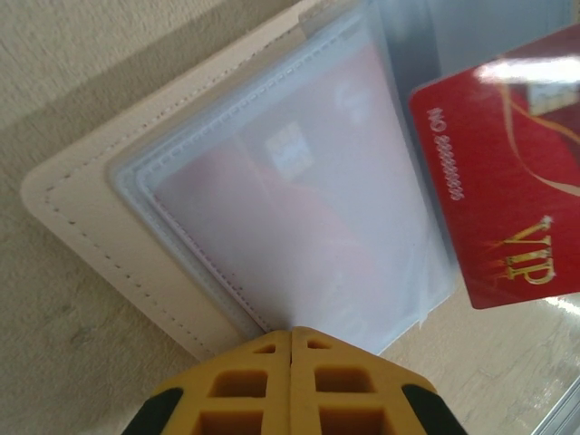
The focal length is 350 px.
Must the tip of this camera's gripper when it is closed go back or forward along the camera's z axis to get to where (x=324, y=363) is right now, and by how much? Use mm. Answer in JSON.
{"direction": "back", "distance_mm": 22}

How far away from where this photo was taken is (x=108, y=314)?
0.249 ft

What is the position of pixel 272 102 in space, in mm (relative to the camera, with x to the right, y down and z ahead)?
(-3, -24, 77)

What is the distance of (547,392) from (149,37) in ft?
1.014

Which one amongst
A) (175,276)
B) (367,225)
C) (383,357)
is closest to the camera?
(175,276)

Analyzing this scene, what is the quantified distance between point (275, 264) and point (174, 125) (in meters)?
0.041

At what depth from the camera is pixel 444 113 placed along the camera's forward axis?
85 millimetres

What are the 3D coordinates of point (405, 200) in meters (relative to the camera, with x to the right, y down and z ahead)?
(0.036, -0.004, 0.106)

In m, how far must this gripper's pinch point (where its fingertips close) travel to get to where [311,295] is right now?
0.014

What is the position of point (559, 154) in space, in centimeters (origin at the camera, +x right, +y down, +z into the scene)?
(6.6, -1.5, 8.4)

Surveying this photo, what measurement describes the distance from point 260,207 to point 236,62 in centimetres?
3.1

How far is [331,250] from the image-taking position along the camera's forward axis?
9.7cm

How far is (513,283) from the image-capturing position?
11.0cm

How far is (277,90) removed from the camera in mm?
77

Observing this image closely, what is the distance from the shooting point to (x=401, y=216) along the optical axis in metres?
0.107

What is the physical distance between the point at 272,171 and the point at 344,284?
4.2 cm

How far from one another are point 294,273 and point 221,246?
0.074 feet

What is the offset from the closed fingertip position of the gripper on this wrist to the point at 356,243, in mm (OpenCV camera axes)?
(19, -26, 7)

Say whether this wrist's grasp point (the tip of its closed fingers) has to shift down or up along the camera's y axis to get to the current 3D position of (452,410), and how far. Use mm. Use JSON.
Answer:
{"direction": "down", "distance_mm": 63}

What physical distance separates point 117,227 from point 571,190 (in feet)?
0.354

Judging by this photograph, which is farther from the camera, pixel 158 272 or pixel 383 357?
pixel 383 357

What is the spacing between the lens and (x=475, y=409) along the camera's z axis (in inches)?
7.36

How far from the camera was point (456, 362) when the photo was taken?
160 millimetres

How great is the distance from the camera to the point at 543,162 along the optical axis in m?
0.086

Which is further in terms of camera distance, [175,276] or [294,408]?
[175,276]

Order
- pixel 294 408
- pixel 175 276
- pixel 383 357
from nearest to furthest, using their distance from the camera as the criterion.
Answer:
pixel 294 408 → pixel 175 276 → pixel 383 357

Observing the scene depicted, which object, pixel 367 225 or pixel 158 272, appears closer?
pixel 158 272
